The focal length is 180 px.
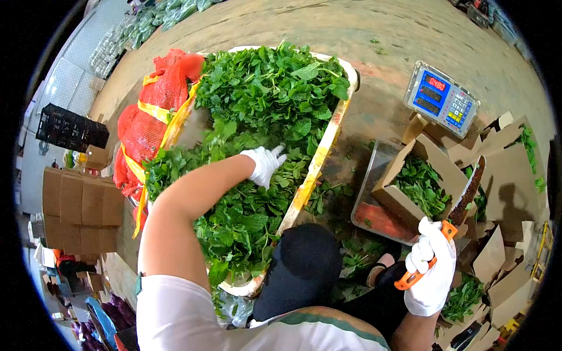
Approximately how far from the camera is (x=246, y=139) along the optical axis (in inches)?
16.50

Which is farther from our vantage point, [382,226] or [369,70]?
[369,70]

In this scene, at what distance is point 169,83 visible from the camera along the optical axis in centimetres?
46.9

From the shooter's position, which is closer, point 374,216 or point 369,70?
point 374,216

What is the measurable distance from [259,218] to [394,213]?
453 millimetres

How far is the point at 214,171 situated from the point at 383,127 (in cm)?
69.0

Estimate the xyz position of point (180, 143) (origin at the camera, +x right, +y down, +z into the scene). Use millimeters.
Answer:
(-354, -121, 513)

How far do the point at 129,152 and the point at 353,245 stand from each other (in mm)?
958

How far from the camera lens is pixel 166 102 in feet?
1.607

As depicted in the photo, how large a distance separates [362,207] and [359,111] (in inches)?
16.39

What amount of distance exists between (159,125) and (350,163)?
748 millimetres

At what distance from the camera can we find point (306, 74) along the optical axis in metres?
0.329

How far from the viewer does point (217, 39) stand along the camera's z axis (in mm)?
1018

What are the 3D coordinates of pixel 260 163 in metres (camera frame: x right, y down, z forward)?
(-0.058, -0.037, 0.395)

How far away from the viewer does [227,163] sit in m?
0.332

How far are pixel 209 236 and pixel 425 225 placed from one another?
363 mm

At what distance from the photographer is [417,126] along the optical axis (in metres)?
0.511

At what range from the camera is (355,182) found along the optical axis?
662 millimetres

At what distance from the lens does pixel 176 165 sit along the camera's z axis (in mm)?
438

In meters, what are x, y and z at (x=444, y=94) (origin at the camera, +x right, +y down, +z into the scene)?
(0.421, -0.229, 0.297)
